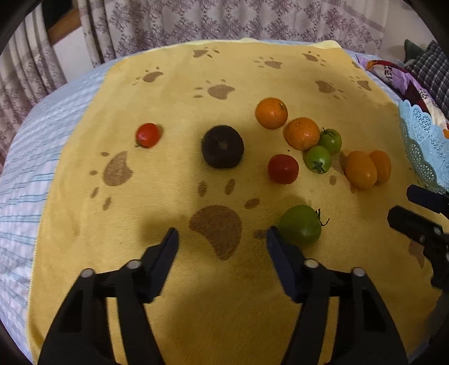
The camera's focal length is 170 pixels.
If I pad the canvas so the red tomato seen at x=147, y=134 ends up centred, which side needs the extra padding, left or right? left
If this photo were mirrored horizontally, would the dark round fruit seen at x=222, y=145 appear to the right or left of the red tomato seen at x=147, y=134? left
